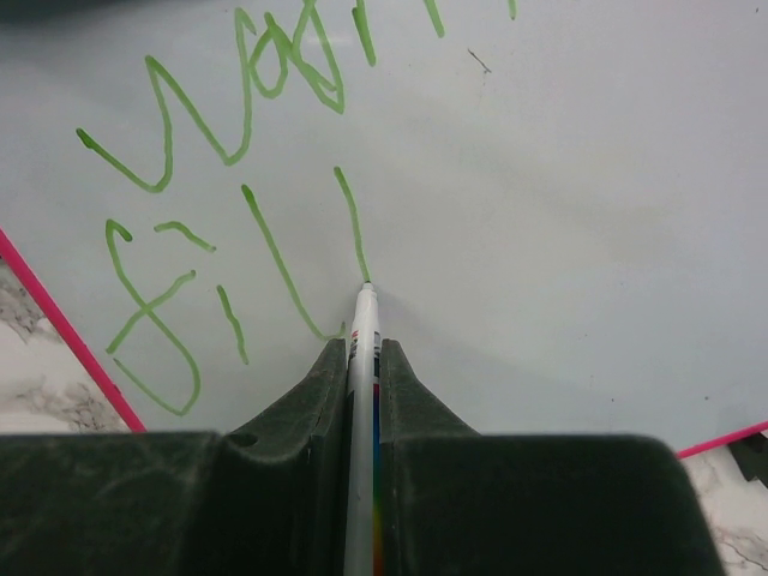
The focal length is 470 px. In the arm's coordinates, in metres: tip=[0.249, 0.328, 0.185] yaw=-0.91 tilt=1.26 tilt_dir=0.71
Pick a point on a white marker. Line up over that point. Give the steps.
White marker: pixel (366, 341)
Going straight down, the gripper lands at: (368, 353)
Gap right in the picture ≈ 0.002 m
Gap up in the picture ≈ 0.001 m
Picture right, in the arm's axes = (cos(yaw), sin(yaw)) = (cos(-0.91), sin(-0.91)) = (0.614, -0.790)
Picture up, in the arm's axes = (-sin(yaw), cos(yaw)) = (0.790, 0.614)
Move = gap right × picture right + gap up × picture up = 0.002 × (0.614, -0.790) + 0.001 × (0.790, 0.614) = (0.002, -0.001) m
New position = tip + move = (0.249, 0.328) + (0.002, -0.001) = (0.251, 0.327) m
Distance to move = √(0.002² + (-0.001)²) = 0.002 m
Lined up already (within 0.02 m)? 0.002 < 0.02, so yes
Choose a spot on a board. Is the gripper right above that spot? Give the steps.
Board: pixel (540, 173)
Going straight down, the gripper lands at: (368, 353)
Gap right in the picture ≈ 0.063 m
Gap up in the picture ≈ 0.070 m
Picture right, in the arm's axes = (cos(yaw), sin(yaw)) = (cos(-0.91), sin(-0.91)) = (0.614, -0.790)
Picture up, in the arm's axes = (-sin(yaw), cos(yaw)) = (0.790, 0.614)
Move = gap right × picture right + gap up × picture up = 0.063 × (0.614, -0.790) + 0.070 × (0.790, 0.614) = (0.094, -0.007) m
New position = tip + move = (0.249, 0.328) + (0.094, -0.007) = (0.343, 0.321) m
Distance to move = √(0.094² + (-0.007)²) = 0.094 m
Lined up (within 0.02 m)? 0.094 ≥ 0.02, so no
